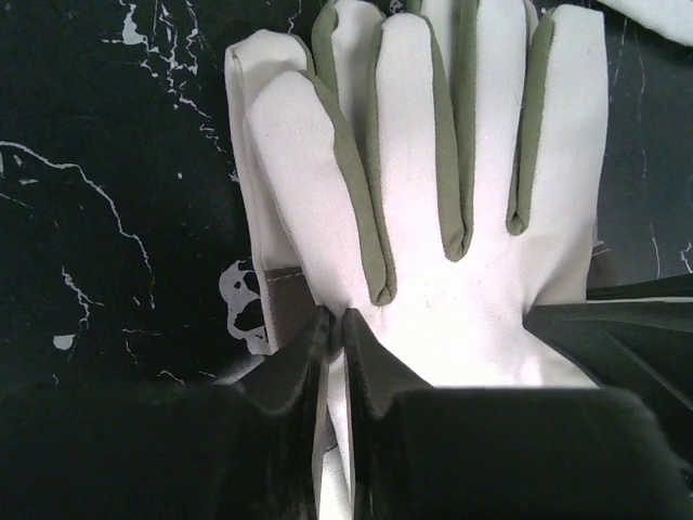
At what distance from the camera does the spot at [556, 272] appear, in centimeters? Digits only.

18.2

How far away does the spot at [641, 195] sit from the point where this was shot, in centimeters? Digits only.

23.5

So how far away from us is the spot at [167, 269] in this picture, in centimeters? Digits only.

14.2

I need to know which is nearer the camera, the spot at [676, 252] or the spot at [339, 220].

spot at [339, 220]

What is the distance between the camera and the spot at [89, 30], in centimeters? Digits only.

12.3

